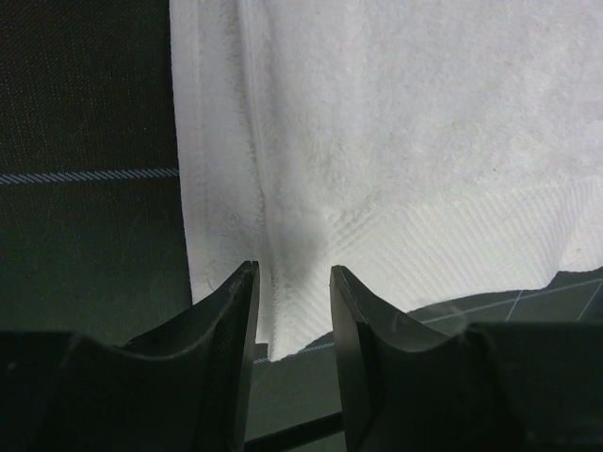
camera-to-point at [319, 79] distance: 13.1 centimeters
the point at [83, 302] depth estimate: 14.0 centimeters
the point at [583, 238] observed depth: 23.9 centimeters
